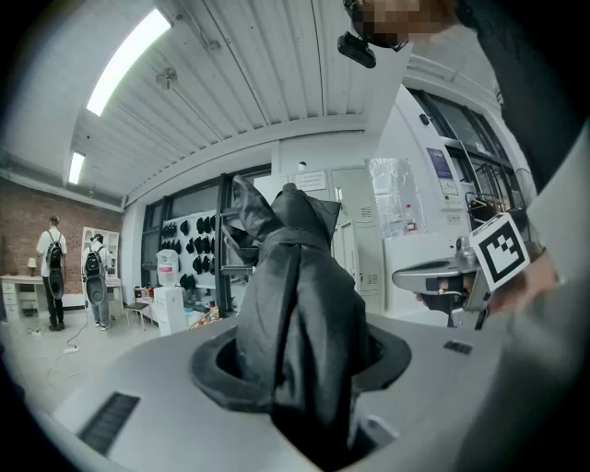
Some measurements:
How far is point <188, 181> from me, looking through this camera? Report lengths in metres. No need to be exact. Reply in plain English.
From the viewpoint of this photo, point <188, 181> is 2.0 meters away.
Which object lies further away from the lens, point <194, 289> or point <387, 121>? Reply in plain English.
Comparing point <194, 289> with point <387, 121>, the object at greater depth is point <194, 289>.
In terms of distance to the camera, which is greater: point <401, 200> or point <168, 238>? Reply in plain English.
From the camera's viewpoint, the farther of point <401, 200> and point <168, 238> is point <168, 238>.
Between point <235, 287> and point <188, 181>, what's the distance? Report lengths in metres. No need to be exact. Reply in plain English.
The actual distance between point <235, 287> and point <188, 181> is close to 2.0 meters.
Tell me the distance between point <194, 289> and point <387, 121>. Report lengths in metres. No need to be exact. Reply in plain English.
The vector from point <194, 289> to point <387, 121> has a length of 3.7 meters.
From the camera, how far is point <379, 138>? Report lengths in metres. No need to be exact. Reply in plain English.
Looking through the camera, point <379, 138> is about 1.4 meters away.
Taking 1 meter as the threshold, is point <235, 287> beyond it from the camera? Yes or no?
yes
